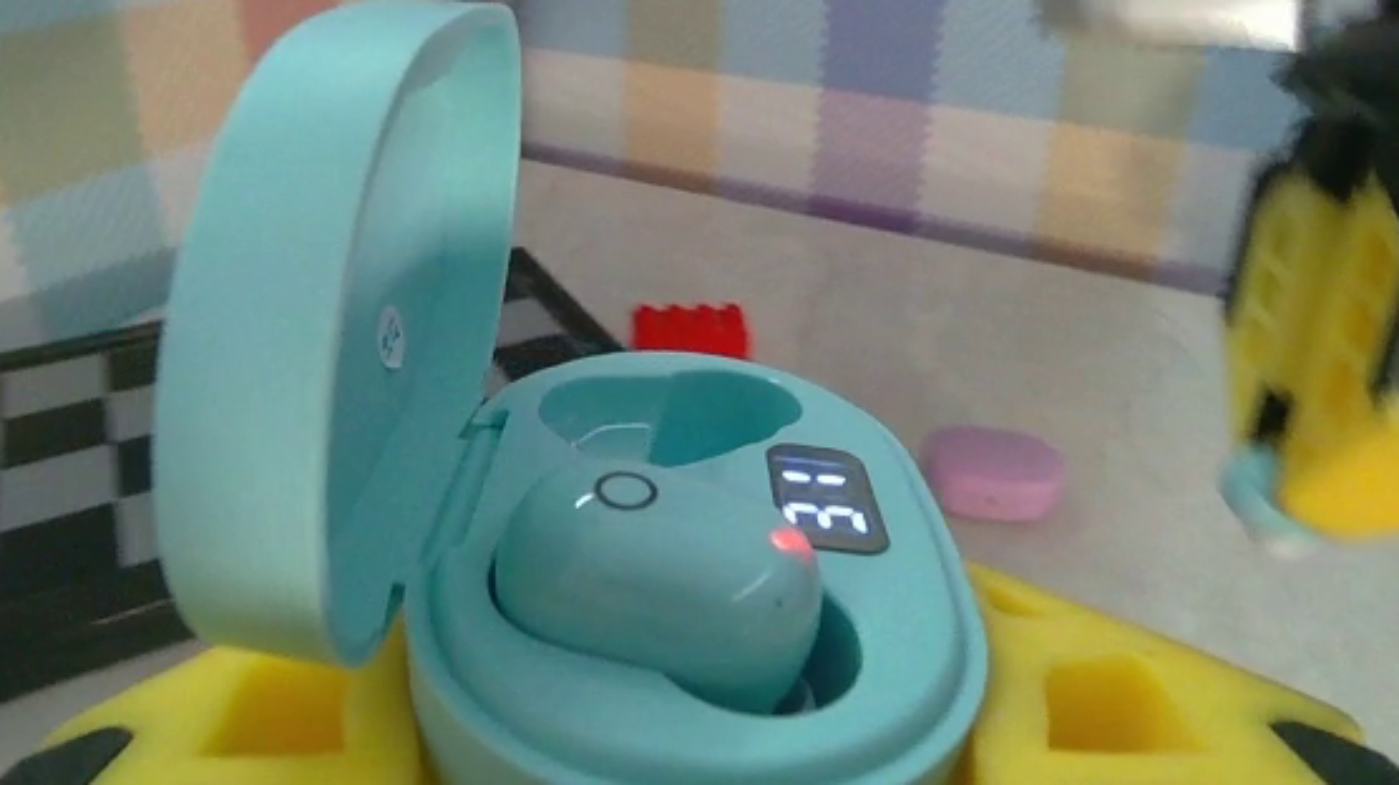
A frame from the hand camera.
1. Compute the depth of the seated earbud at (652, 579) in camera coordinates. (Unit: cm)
~5.9 cm
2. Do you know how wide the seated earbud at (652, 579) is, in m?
~0.013 m
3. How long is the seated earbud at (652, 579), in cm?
~2.1 cm
